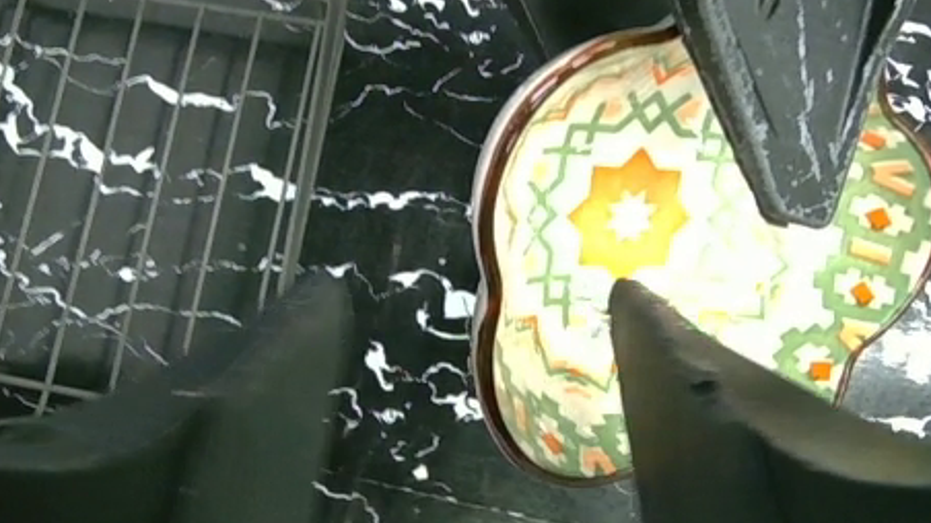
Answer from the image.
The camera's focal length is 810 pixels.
- sideways offset of the dark dish rack at (83, 54) from fingertips: 20.9cm to the left
- gripper advance to level with the patterned bowl at (610, 178): 2.0cm
- L/R offset from the jaws to the patterned bowl at (610, 178): 2.5cm to the right
- fingertip approach distance the dark dish rack at (83, 54): 23.9cm
